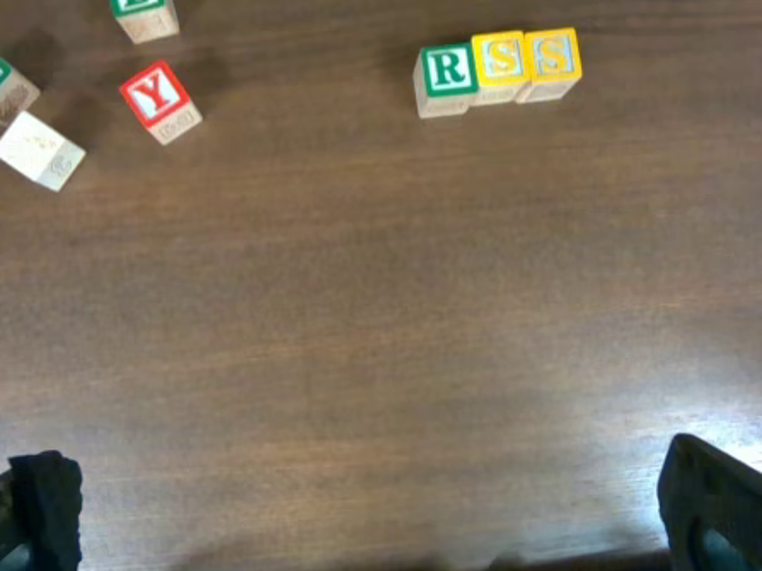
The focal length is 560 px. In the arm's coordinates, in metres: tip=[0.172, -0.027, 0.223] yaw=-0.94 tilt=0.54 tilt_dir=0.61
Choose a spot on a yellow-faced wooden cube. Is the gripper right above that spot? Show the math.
Yellow-faced wooden cube: pixel (498, 46)
Where the gripper would land: (346, 372)
Error right in the image: about 0.084 m
Error up in the image: about 0.186 m
Image right, in the arm's axes = (cos(yaw), sin(yaw)) = (cos(-0.94), sin(-0.94)) = (0.590, -0.808)
Image up, in the arm's axes = (-sin(yaw), cos(yaw)) = (0.808, 0.590)
Move = error right * image right + error up * image up = 0.084 * (0.590, -0.808) + 0.186 * (0.808, 0.590) = (0.200, 0.042) m
Goal = tip + move = (0.172, -0.027) + (0.200, 0.042) = (0.372, 0.015) m
Length of the move = sqrt(0.200^2 + 0.042^2) = 0.204 m
Lined up (within 0.02 m)? 0.204 >= 0.02, so no
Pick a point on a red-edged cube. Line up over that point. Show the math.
Red-edged cube: pixel (154, 92)
Where the gripper would land: (346, 372)
Error right in the image: about -0.110 m
Error up in the image: about 0.155 m
Image right, in the arm's axes = (cos(yaw), sin(yaw)) = (cos(-0.94), sin(-0.94)) = (0.590, -0.808)
Image up, in the arm's axes = (-sin(yaw), cos(yaw)) = (0.808, 0.590)
Move = error right * image right + error up * image up = -0.110 * (0.590, -0.808) + 0.155 * (0.808, 0.590) = (0.060, 0.180) m
Goal = tip + move = (0.172, -0.027) + (0.060, 0.180) = (0.232, 0.153) m
Length of the move = sqrt(0.060^2 + 0.180^2) = 0.190 m
Lined up to begin with (within 0.02 m)? 0.190 >= 0.02, so no
